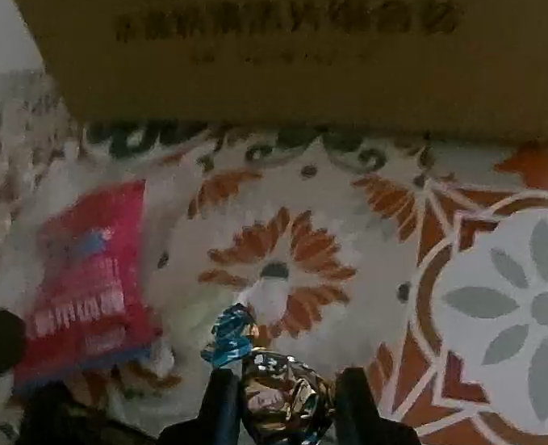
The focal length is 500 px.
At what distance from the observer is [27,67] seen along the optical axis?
0.331 meters

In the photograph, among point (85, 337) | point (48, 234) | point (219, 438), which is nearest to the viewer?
point (219, 438)

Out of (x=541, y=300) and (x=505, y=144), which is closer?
(x=541, y=300)

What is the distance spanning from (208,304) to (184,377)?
2.5cm

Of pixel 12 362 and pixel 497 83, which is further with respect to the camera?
pixel 497 83

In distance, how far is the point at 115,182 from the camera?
21.8cm

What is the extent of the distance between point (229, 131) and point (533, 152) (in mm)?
131

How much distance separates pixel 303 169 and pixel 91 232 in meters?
0.085

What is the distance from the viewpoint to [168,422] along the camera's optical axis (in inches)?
5.58

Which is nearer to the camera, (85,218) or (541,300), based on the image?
(541,300)

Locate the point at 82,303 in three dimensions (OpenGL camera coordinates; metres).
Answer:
(-0.063, -0.026, -0.155)

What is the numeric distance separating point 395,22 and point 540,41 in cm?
4.8

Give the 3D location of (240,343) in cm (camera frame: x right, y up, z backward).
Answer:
(-0.8, -3.0, -12.0)

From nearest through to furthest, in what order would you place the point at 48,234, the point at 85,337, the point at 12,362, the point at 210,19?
the point at 12,362, the point at 85,337, the point at 210,19, the point at 48,234

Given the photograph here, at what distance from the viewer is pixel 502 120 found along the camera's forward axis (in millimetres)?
167

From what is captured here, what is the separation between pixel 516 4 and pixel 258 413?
0.138m

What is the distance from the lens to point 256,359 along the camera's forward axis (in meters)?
0.115

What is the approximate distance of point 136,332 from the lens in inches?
5.90

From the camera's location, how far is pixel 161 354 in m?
0.151

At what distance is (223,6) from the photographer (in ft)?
0.543

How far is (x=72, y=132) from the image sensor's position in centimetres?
25.4

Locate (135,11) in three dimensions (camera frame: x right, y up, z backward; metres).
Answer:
(-0.054, 0.082, -0.176)

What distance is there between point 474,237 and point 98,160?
0.174 metres
